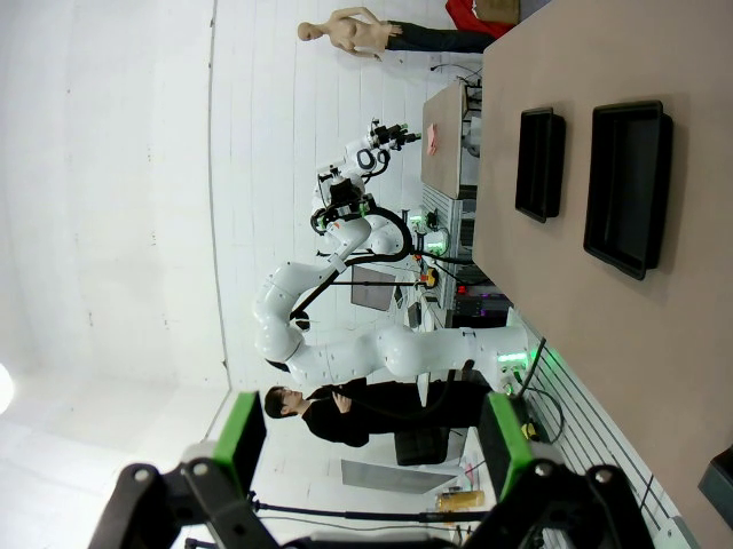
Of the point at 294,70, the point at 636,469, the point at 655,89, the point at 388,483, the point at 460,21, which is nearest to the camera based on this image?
the point at 655,89

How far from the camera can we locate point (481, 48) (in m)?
2.823

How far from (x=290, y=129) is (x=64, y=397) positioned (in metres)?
3.376

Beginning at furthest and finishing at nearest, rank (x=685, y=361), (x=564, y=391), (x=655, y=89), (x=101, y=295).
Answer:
(x=101, y=295), (x=564, y=391), (x=655, y=89), (x=685, y=361)

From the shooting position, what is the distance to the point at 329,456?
3.171 m

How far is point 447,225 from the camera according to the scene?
2.124m

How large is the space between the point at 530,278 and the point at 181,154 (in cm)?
330.8

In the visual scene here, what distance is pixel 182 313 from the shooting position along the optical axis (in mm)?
3599

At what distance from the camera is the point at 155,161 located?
316.4cm

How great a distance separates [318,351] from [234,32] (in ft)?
10.549

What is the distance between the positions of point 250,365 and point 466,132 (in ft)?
9.688

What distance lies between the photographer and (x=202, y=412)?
346.0cm

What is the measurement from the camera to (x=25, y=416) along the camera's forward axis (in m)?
2.737

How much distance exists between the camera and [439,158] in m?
2.308

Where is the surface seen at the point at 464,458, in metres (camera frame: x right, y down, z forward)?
(0.363, 0.640, 1.396)

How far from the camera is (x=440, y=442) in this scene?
10.107 ft

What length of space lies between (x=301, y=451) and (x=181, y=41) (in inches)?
145.51

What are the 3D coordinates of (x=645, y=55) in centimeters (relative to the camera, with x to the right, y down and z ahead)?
(32.4, -26.8, 34.0)

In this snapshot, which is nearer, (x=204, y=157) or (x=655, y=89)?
(x=655, y=89)

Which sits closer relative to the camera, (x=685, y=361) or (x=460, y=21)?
(x=685, y=361)

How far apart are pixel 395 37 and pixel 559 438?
9.758ft

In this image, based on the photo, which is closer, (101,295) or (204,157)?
(204,157)

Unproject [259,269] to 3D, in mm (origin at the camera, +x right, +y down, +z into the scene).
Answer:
(-965, -147, 3596)
